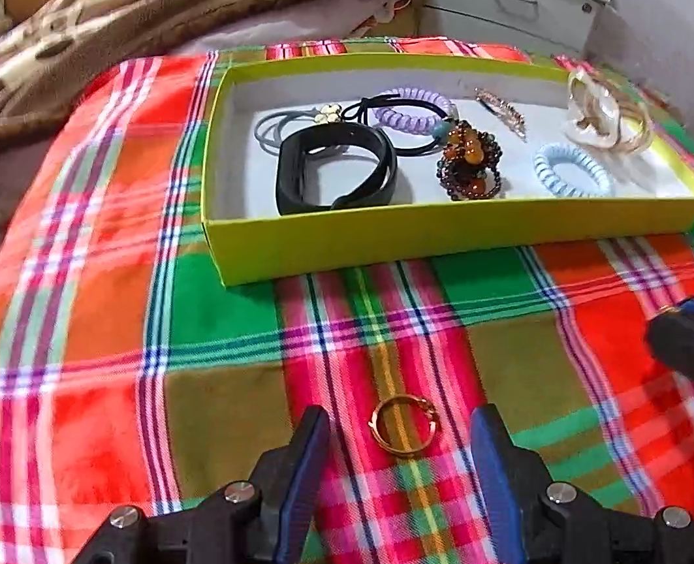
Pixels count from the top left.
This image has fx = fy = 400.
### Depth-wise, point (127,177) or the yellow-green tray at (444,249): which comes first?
The yellow-green tray at (444,249) is nearer.

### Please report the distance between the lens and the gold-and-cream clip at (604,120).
That's 20.2 cm.

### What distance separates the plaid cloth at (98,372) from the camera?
It's 12.8 cm away.

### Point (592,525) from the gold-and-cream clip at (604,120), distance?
Somewhere around 24.0 cm.

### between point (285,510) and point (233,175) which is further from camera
Point (233,175) is further.

